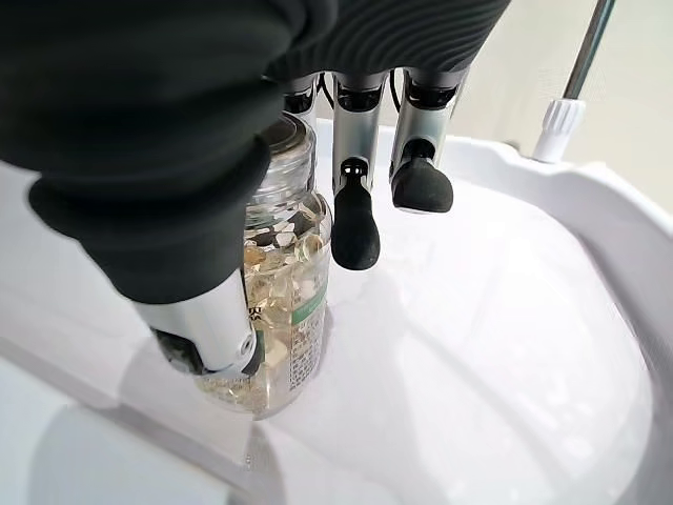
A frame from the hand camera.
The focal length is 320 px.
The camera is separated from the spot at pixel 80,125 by 0.045 metres.
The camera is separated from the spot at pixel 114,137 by 0.046 metres.
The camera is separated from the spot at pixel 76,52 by 0.041 metres.
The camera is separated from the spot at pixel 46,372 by 0.138 metres.
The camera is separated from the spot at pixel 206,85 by 0.049 metres.
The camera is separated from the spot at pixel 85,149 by 0.046 metres.
